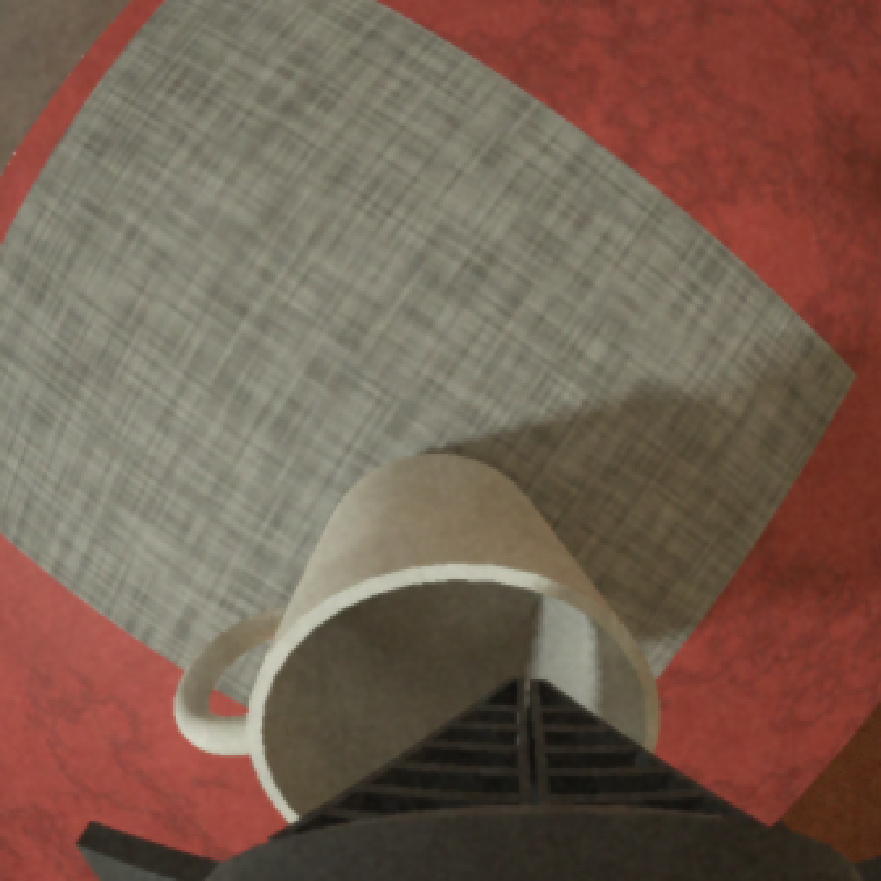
Looking down the gripper's axis, how far ahead of the tips is the mug (millimeters)?
Answer: about 94 mm
Looking down the gripper's axis, how far ahead of the tips is point 808,462 (millimeters)?
Answer: about 134 mm
Looking down the gripper's axis, how far ahead of the tips is point 751,509 (millimeters)?
Answer: about 126 mm
how much to nudge the hand left or right for the mug
Use millimeters.
Answer: left 40 mm
